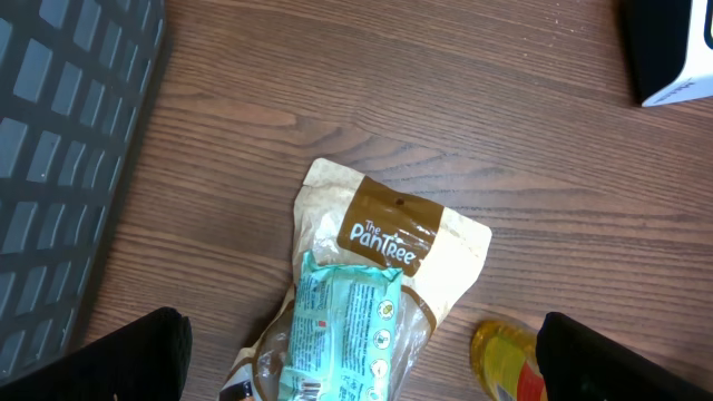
Cutting a strip off one side of this photo to lose the mint-green packet seen at <338, 363> but keep the yellow bottle seen at <504, 360>, which side should I cut, left or right?
Options: right | left
left
If a printed copy of the photo were rotated by 180 degrees twice, where would the yellow bottle seen at <504, 360> be, right or left?
Options: left | right
right
